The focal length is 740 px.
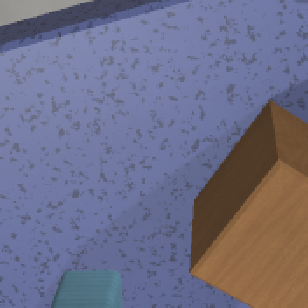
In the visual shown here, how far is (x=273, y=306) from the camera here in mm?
213

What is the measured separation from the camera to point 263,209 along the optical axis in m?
0.199

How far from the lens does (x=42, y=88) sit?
0.236 m

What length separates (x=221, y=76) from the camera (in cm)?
22.9

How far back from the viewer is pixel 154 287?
0.875 ft

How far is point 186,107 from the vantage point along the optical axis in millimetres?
235

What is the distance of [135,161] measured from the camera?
0.245 meters
